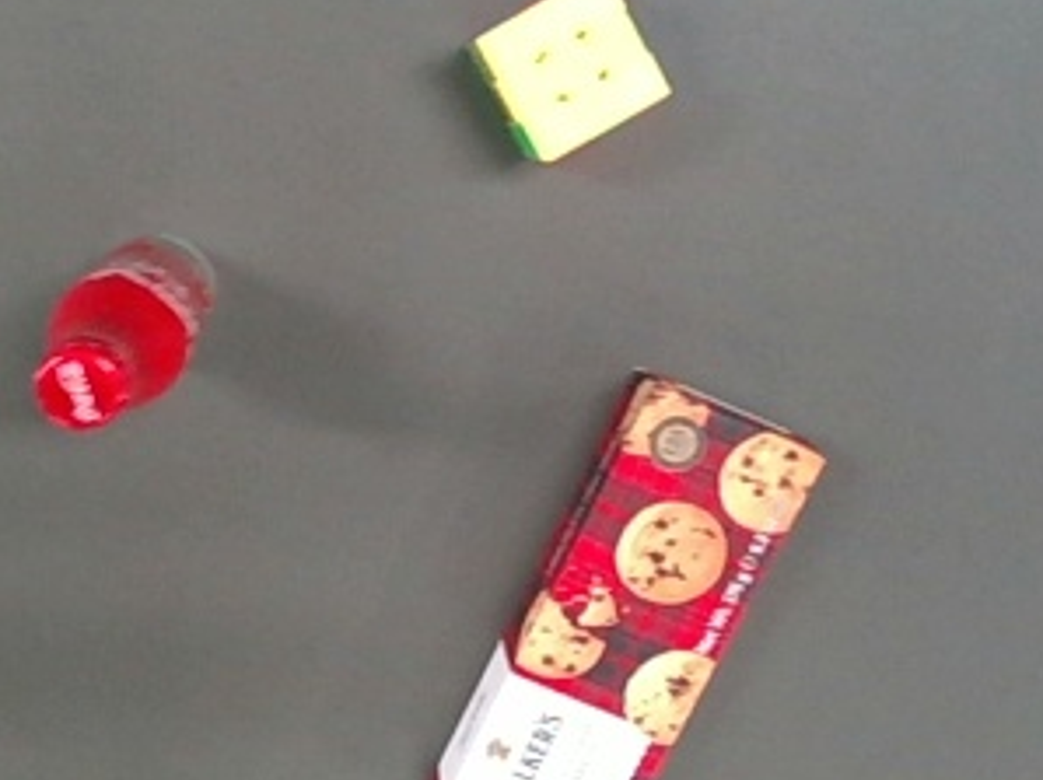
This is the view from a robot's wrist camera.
teleop here, will the colourful puzzle cube fit between the pads at 3 cm open? No.
Which has the larger depth value, the bottle or the red cookie box? red cookie box
How far is the colourful puzzle cube from me, looking through this camera? Report lengths in centimeters. 53.0
